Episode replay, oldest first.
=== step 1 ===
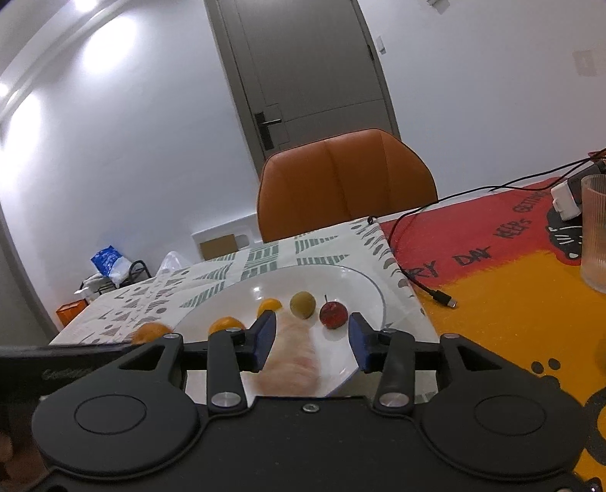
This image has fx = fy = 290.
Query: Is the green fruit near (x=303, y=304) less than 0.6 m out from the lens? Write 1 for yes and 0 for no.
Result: 1
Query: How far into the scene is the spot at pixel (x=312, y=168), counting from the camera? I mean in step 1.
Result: around 0.751 m
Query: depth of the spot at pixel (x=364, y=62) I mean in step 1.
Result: around 1.413 m
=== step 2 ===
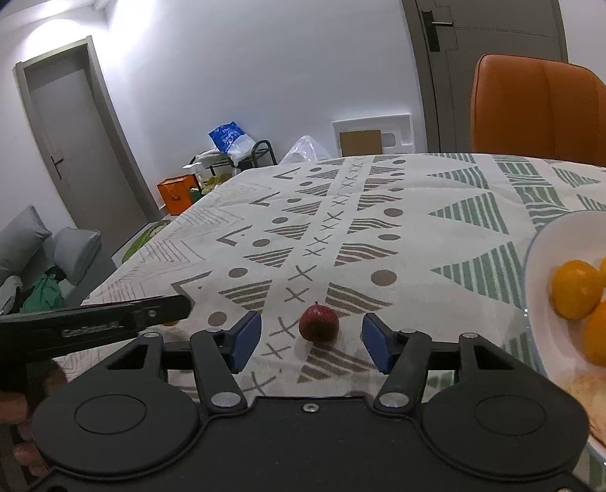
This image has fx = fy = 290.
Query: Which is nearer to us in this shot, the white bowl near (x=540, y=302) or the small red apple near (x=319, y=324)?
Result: the white bowl
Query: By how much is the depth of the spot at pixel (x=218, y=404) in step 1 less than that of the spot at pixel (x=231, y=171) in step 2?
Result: 1.877 m
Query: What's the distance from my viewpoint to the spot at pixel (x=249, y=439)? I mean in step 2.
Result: around 0.045 m
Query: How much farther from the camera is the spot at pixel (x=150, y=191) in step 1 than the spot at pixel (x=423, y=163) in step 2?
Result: 1.329 m
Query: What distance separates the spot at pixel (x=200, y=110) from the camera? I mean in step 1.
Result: around 1.508 m
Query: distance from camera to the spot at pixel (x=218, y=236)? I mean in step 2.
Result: around 0.330 m
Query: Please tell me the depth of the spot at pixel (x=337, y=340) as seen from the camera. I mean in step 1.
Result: around 0.232 m
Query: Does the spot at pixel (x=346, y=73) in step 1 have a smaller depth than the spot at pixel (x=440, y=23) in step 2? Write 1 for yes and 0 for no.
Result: 0
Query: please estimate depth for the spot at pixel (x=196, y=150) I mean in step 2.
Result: around 2.104 m
